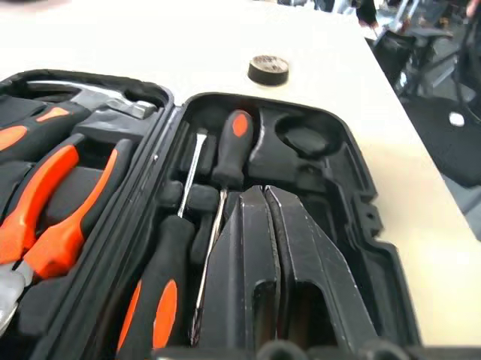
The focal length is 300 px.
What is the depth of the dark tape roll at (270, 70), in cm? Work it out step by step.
Real size ≈ 4.8 cm
Opposite edges: (249, 68), (287, 72)
Apparent size = √((287 - 249)² + (72 - 68)²) = 38 px
Depth = focal length · real size / apparent size = 300 · 4.8 / 38 = 37.9 cm
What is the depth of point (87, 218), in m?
0.157
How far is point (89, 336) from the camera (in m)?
0.116
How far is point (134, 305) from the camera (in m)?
0.130
